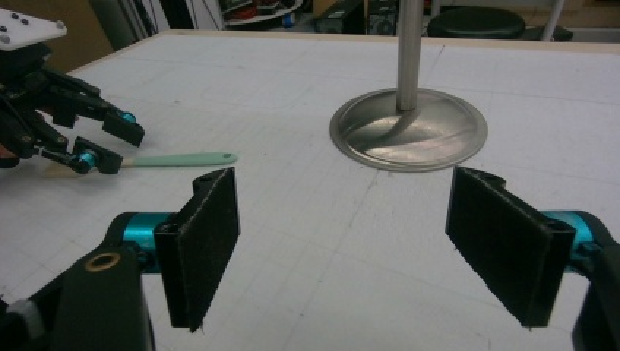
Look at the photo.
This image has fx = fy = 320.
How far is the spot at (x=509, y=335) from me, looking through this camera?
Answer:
16.0 centimeters
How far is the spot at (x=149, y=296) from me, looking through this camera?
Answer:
20.3 centimeters
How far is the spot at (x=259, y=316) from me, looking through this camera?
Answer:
18.4 centimeters
